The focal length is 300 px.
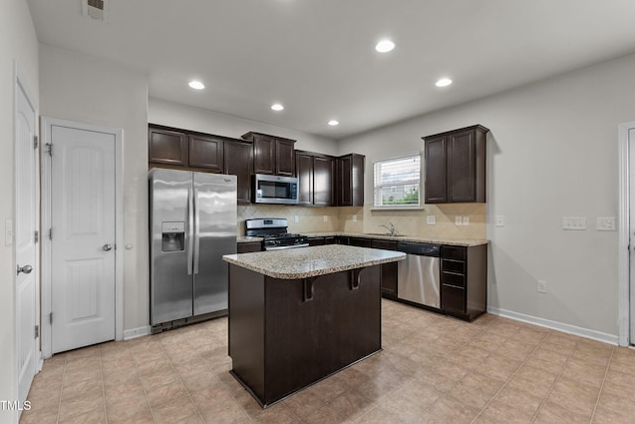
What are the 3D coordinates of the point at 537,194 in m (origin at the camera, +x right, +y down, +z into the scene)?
(2.51, -0.20, 3.42)

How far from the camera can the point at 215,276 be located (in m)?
3.58

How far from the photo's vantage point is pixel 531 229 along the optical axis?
3465 mm

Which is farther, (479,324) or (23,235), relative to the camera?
(479,324)

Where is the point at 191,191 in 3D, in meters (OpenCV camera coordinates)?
(-1.42, -0.24, 3.38)

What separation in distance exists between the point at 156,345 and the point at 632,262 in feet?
15.1

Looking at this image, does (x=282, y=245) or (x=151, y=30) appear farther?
(x=282, y=245)

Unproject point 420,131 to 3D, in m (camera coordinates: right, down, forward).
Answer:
(1.59, -1.25, 4.64)

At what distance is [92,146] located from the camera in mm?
2860

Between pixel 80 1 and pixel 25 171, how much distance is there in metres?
1.30

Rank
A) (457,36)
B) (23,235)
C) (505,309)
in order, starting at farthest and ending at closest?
(505,309) > (457,36) > (23,235)

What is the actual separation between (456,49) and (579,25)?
0.90 m

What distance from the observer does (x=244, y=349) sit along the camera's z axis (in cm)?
221

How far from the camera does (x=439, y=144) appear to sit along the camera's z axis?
4.06m

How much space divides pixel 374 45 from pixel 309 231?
3510mm

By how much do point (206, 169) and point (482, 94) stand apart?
3713 mm

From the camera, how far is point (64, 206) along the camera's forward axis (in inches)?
107

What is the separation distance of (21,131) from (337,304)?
2.60 m

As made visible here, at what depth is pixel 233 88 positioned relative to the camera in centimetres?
363

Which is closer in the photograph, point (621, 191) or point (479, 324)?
point (621, 191)

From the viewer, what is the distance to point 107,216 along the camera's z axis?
9.63 feet

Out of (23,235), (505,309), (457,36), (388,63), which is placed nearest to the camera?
(23,235)

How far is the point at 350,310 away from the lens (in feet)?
8.20
